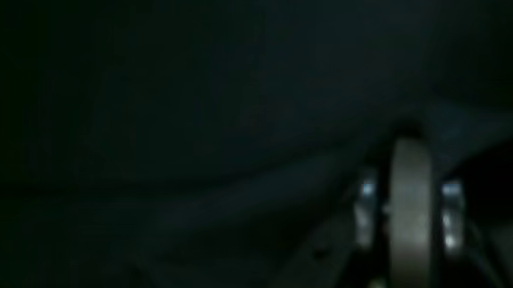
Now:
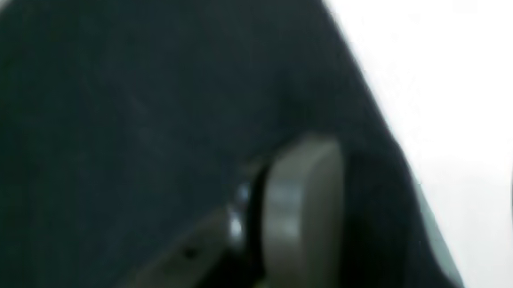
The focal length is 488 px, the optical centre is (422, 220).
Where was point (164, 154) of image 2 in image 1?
out of view
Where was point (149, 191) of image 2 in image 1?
out of view
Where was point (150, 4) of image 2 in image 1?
out of view
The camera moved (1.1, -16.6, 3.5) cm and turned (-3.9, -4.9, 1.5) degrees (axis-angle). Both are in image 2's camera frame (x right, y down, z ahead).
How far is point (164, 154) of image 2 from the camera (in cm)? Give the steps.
In image 1: out of view, so can't triangulate
Depth by eye ≈ 15.1 cm
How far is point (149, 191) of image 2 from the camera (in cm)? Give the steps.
In image 1: out of view, so can't triangulate
Depth by eye ≈ 15.4 cm
